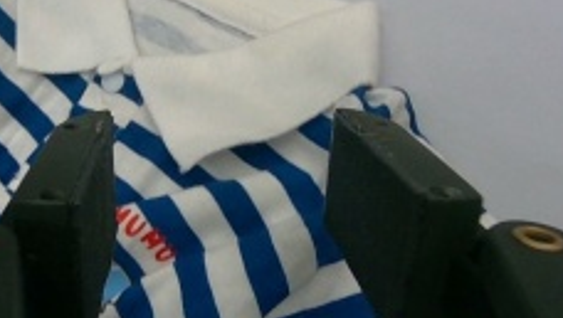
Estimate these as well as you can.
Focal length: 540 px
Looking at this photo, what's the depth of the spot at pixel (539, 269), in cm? ~7.2 centimetres
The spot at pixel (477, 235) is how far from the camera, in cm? ~8.1 centimetres
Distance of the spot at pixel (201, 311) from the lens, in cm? ~14.4 centimetres
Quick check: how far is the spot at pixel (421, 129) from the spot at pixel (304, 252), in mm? ~55 millimetres
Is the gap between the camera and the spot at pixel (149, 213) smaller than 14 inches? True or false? true
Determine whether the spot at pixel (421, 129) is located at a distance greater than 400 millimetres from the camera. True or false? false
